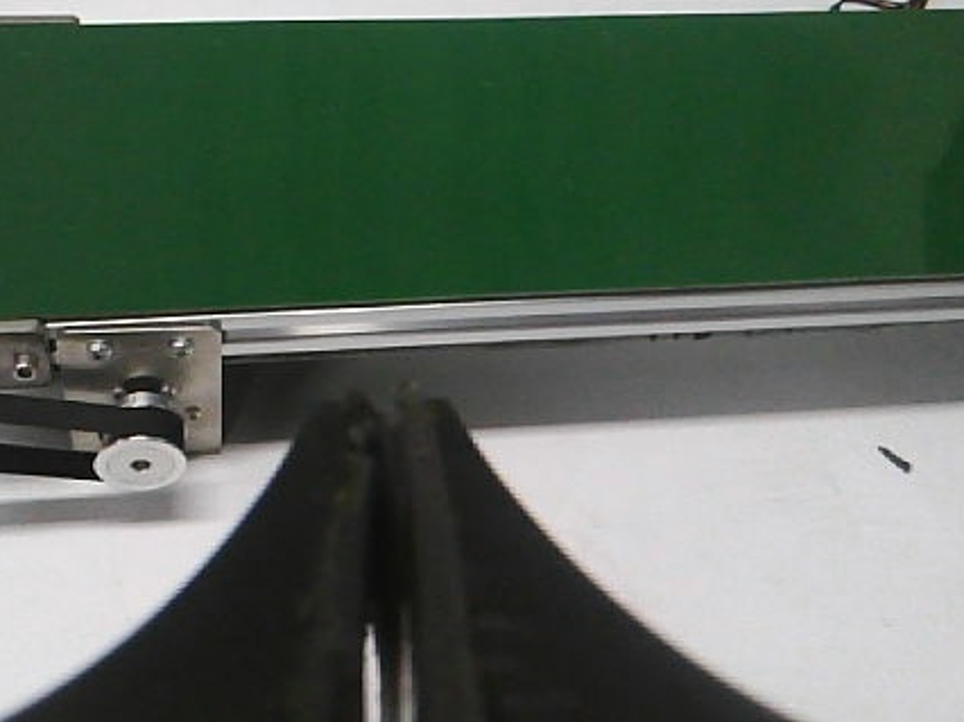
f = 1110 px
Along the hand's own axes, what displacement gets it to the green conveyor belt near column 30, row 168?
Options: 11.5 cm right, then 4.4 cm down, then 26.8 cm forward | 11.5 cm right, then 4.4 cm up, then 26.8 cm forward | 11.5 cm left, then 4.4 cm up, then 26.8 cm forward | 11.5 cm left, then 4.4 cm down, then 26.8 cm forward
11.5 cm left, then 4.4 cm down, then 26.8 cm forward
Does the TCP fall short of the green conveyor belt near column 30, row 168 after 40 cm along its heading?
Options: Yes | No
No
